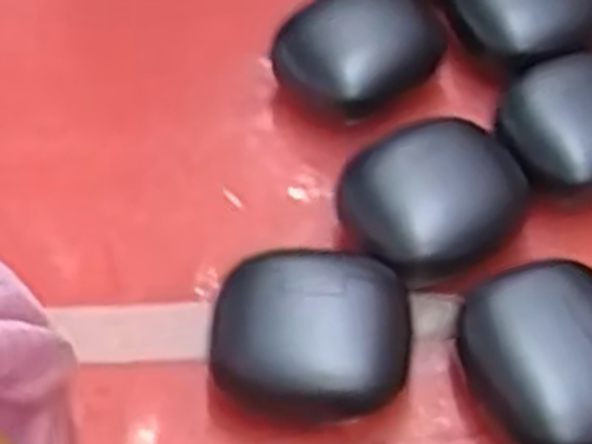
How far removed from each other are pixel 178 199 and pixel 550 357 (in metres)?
0.135

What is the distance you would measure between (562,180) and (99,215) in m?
0.149

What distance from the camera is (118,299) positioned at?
1.137 ft

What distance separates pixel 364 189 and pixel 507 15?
94 millimetres

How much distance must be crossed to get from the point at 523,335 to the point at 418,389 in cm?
3.6

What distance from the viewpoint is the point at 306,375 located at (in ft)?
1.002

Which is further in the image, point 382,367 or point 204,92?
point 204,92

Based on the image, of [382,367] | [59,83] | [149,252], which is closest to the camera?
[382,367]

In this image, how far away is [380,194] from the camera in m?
0.335

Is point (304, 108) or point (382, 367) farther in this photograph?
point (304, 108)

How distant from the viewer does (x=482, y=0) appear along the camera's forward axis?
38.6cm

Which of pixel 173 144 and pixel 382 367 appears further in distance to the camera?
pixel 173 144

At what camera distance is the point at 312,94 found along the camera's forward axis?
372 millimetres

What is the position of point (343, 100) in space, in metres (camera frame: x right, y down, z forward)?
(0.016, -0.041, 0.368)

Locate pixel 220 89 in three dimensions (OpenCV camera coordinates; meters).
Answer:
(-0.028, -0.049, 0.403)

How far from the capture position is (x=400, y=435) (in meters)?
0.317

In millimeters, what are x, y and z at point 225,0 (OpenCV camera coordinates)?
(-28, -87, 429)

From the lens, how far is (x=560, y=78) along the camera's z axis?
1.159ft

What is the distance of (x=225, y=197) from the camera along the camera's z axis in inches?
14.50

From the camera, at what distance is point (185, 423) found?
1.058ft

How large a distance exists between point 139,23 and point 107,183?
74mm

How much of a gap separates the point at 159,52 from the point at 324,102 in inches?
2.94

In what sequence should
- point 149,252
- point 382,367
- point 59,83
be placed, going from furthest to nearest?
point 59,83
point 149,252
point 382,367
